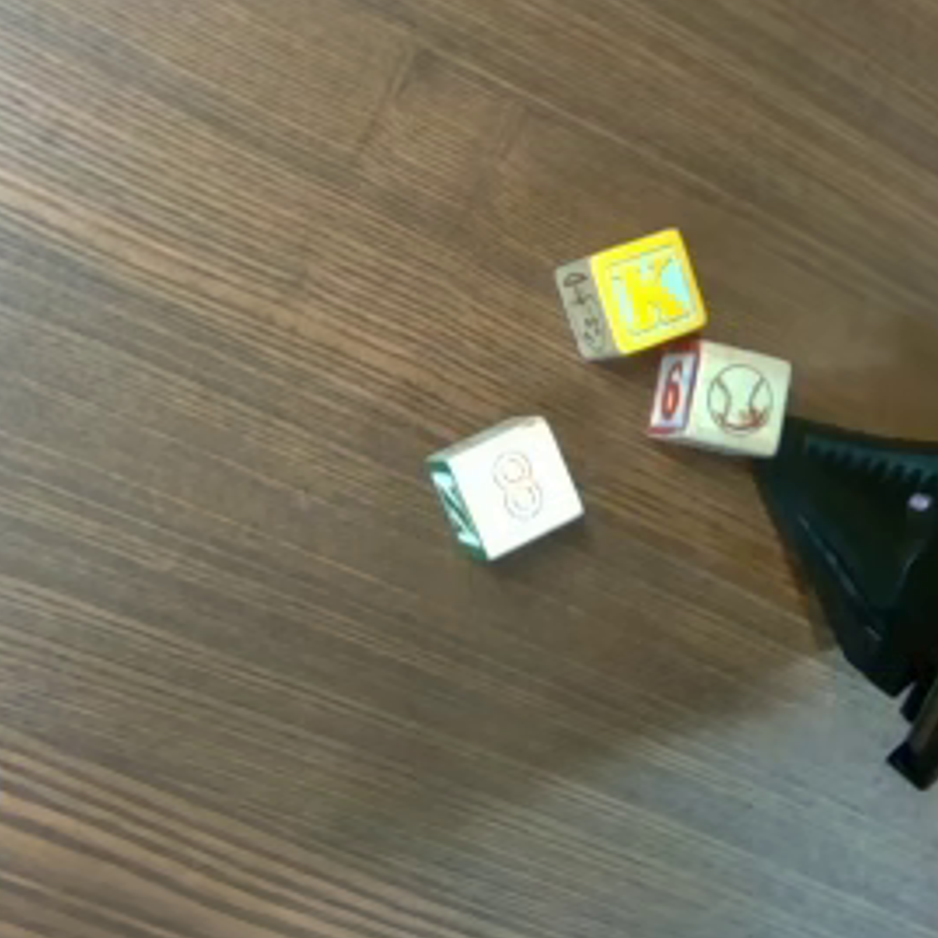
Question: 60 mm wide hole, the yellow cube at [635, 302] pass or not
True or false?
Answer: True.

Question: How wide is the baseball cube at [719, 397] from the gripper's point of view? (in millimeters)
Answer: 37

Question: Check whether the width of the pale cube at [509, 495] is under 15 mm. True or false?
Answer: False.

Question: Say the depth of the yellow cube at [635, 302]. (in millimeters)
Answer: 320

